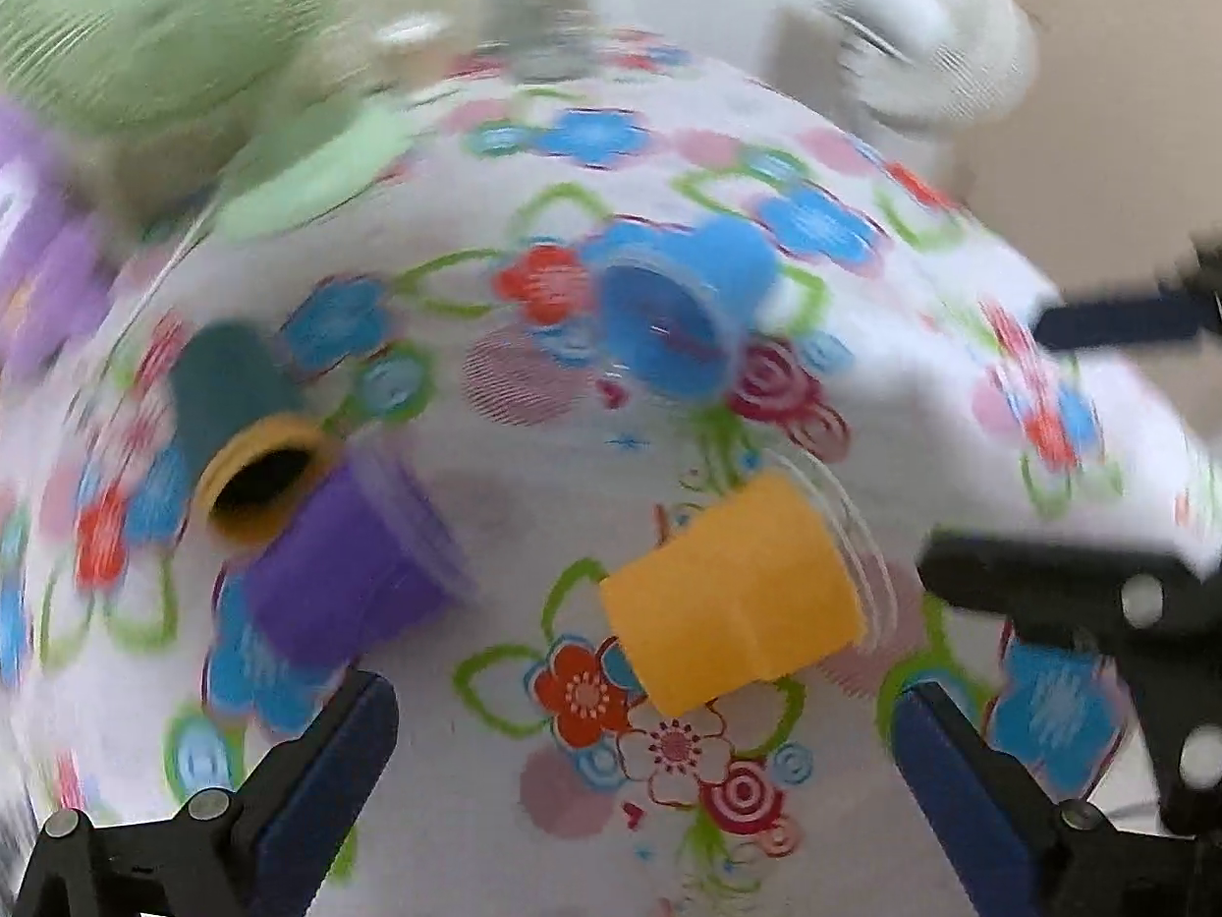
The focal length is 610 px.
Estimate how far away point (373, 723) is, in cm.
10.0
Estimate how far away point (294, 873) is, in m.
0.065
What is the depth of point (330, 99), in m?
0.409
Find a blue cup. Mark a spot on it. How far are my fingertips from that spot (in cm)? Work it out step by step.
Where the fingertips would meet: at (639, 661), depth ≈ 13.1 cm
Blue cup: at (708, 301), depth ≈ 21.6 cm
Forward = object depth - fingertip depth = 21.6 - 13.1 = 8.5 cm
Right of the fingertips ≈ 2.6 cm
Down from the fingertips ≈ -11.0 cm
Straight-line distance = sqrt(forward^2 + right^2 + down^2) = sqrt(8.5^2 + 2.6^2 + (-11.0)^2) = 14.1 cm
